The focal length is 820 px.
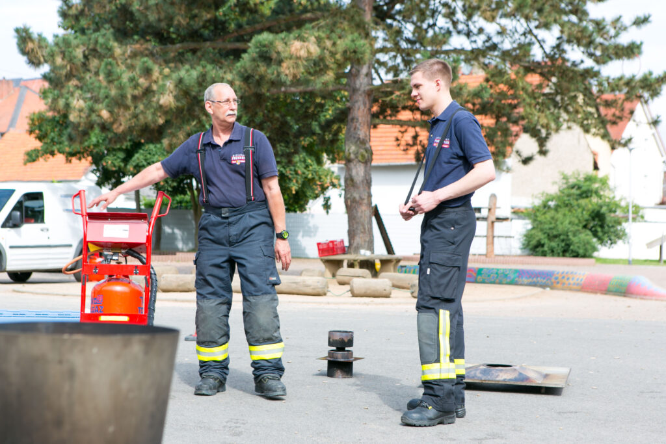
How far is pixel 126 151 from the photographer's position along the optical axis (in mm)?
27547

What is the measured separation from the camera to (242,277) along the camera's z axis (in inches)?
212

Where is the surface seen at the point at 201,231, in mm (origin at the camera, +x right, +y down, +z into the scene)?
(-879, 61, 5488)

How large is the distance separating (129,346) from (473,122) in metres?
3.09

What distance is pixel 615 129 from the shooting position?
161 ft

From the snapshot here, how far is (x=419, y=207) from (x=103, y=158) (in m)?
24.8

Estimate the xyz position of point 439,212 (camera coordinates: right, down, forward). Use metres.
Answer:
(0.61, -0.05, 4.71)

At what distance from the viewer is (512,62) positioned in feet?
53.3

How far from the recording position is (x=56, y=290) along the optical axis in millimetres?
13711

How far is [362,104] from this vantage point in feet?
53.4

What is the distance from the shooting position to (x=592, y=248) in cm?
2908

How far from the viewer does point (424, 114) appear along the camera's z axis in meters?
17.9

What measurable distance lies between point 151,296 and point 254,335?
840 mm

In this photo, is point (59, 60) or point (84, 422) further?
point (59, 60)

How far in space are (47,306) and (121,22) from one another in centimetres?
854

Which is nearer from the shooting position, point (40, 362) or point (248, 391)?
point (40, 362)

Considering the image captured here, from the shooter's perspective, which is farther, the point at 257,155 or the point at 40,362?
the point at 257,155

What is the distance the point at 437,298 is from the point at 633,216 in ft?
106

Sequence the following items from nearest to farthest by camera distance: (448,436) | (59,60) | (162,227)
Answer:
1. (448,436)
2. (59,60)
3. (162,227)

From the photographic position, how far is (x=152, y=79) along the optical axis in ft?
49.3

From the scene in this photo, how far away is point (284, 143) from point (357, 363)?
12408mm

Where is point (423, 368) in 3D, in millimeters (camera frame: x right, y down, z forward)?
(514, 833, 4664)

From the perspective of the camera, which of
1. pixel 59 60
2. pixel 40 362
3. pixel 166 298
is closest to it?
pixel 40 362
